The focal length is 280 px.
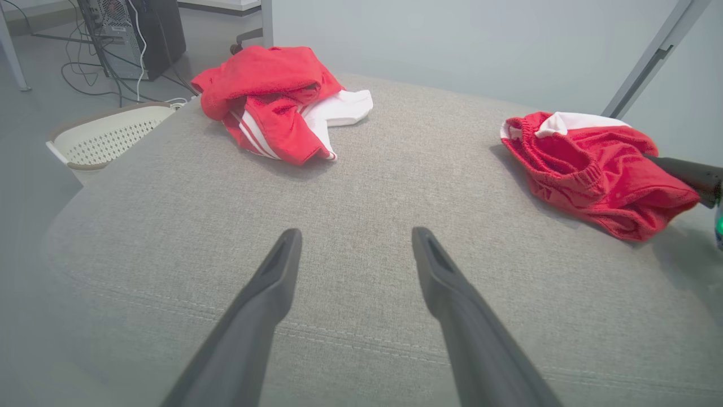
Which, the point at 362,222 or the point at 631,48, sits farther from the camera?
the point at 631,48

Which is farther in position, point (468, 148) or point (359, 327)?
point (468, 148)

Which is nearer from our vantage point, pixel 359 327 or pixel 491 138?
pixel 359 327

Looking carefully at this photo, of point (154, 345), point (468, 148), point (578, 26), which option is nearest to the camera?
point (154, 345)

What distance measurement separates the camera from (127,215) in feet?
0.722

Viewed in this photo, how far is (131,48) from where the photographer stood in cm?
104.0

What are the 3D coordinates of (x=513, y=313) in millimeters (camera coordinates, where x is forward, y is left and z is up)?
(204, -113, -72)

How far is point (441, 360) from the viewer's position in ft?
0.621

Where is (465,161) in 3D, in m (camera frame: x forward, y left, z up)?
(0.301, -0.113, 0.059)

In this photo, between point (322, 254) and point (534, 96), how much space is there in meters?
0.842

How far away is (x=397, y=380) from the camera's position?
191 millimetres

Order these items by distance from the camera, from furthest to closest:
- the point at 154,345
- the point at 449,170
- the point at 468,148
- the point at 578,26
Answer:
the point at 578,26
the point at 468,148
the point at 449,170
the point at 154,345

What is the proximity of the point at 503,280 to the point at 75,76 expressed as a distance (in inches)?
71.16

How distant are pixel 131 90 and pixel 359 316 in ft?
4.693

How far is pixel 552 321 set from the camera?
20.4 cm

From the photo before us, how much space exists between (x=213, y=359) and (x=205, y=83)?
340 millimetres

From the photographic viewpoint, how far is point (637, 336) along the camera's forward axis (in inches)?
8.03

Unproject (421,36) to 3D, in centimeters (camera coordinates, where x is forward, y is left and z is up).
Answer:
(70.5, -15.5, 46.6)

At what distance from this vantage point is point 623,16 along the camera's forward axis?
613 mm

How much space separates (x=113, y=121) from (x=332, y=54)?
651 millimetres

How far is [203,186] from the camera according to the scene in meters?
0.241

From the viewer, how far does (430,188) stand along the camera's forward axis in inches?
10.42

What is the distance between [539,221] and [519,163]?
0.087 meters
